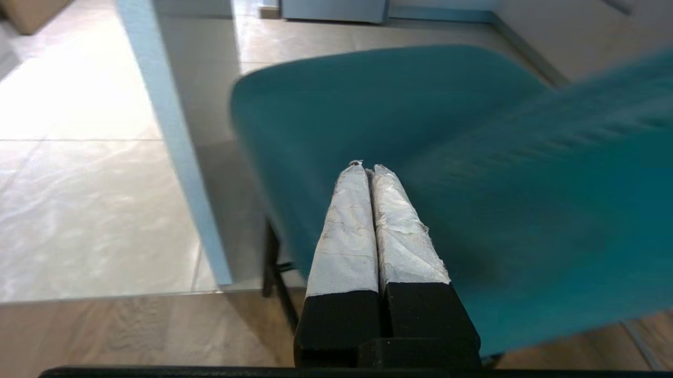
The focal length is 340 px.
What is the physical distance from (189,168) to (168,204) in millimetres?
537

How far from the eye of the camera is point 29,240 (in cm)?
90.6

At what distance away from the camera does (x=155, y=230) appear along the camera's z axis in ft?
3.172

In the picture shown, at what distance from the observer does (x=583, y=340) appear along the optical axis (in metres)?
0.867

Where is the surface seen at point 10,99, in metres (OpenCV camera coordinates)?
(-1.250, -0.366, 1.297)

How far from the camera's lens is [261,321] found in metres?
0.824

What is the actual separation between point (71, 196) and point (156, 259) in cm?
37.6

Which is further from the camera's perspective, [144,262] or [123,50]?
[123,50]

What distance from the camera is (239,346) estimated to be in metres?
0.781

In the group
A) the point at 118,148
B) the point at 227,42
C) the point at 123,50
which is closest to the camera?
the point at 227,42

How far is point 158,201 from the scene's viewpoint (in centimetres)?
103.7

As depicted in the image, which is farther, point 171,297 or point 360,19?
point 360,19

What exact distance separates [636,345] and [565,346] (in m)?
0.197

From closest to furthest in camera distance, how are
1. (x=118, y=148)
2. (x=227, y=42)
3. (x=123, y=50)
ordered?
1. (x=227, y=42)
2. (x=118, y=148)
3. (x=123, y=50)

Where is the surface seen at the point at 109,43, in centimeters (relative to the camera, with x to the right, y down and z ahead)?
(-111.8, -74.4, 165.5)

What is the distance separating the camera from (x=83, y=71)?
1475mm

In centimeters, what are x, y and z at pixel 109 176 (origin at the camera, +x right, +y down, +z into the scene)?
(-73.0, -6.0, 108.7)

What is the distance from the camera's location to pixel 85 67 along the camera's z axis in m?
1.496

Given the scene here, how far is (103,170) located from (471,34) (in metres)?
2.104

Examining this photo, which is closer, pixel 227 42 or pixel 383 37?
pixel 227 42

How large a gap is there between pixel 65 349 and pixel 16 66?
4.497 ft

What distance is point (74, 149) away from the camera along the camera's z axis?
115.1cm

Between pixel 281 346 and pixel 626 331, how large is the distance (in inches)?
35.48
